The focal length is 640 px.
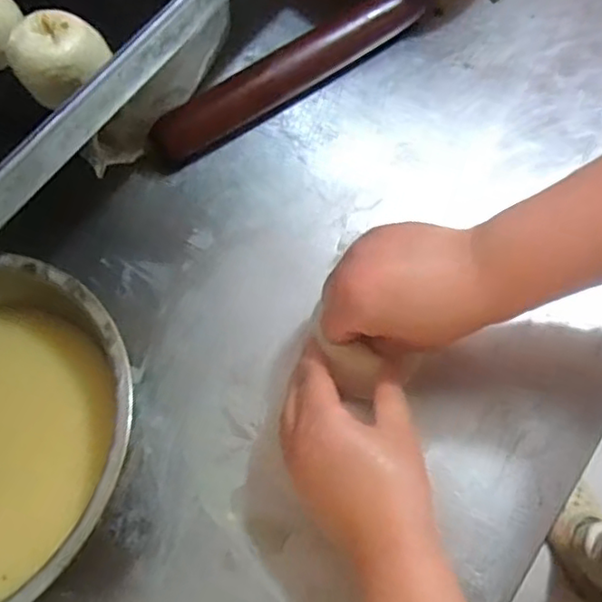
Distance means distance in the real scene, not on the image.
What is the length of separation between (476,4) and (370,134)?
0.587 ft

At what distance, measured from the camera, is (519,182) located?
1.654 ft

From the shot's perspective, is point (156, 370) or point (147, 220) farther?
point (147, 220)

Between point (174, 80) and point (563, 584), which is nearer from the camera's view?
point (174, 80)

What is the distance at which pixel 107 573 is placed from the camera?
39.9 cm

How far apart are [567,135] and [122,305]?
1.229ft

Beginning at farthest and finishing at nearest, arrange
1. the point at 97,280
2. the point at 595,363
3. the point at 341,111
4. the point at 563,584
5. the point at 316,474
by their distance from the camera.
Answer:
the point at 563,584, the point at 341,111, the point at 97,280, the point at 595,363, the point at 316,474

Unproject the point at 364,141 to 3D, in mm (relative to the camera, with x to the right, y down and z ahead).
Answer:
(53, -132, 526)

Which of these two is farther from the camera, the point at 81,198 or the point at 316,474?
the point at 81,198

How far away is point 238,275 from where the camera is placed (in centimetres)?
47.9

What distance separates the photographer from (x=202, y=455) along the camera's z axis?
1.397 ft

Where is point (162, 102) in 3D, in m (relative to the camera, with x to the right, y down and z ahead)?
(-0.111, -0.159, 0.506)

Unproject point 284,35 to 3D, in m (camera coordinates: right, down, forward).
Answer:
(-0.016, -0.248, 0.587)

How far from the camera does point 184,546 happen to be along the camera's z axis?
0.401 meters

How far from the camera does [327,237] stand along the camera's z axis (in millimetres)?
491

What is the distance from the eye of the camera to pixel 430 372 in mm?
437

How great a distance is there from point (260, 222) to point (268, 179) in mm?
42

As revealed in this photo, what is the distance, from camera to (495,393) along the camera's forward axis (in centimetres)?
42.9

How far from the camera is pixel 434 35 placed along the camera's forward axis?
1.855 feet

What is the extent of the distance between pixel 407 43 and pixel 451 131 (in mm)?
102

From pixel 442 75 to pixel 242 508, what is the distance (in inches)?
15.28

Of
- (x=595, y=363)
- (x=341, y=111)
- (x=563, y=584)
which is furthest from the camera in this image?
(x=563, y=584)

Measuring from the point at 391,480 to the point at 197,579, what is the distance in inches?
5.43
